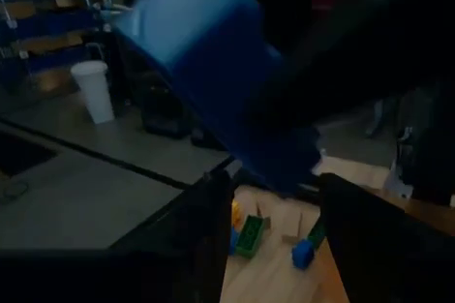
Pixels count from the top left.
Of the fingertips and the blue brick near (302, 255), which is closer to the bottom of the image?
the blue brick near (302, 255)
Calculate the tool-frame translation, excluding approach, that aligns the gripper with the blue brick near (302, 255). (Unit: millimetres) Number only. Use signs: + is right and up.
[65, -278]
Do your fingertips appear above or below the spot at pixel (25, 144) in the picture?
below
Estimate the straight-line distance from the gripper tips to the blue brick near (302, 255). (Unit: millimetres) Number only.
404
